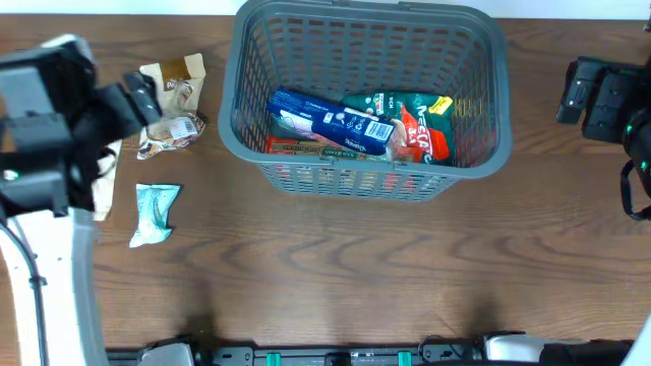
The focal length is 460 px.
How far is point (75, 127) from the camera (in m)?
0.475
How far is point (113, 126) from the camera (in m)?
0.547
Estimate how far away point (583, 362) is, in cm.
44.7
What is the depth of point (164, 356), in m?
0.624
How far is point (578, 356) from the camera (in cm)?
45.2
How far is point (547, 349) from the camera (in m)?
0.473
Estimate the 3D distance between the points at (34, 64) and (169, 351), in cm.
41.1
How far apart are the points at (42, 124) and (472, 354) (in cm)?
64.2
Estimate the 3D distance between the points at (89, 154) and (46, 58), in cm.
9.5
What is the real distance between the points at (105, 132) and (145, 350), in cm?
33.5
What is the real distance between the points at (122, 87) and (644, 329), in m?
0.573
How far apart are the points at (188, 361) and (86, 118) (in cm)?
37.0
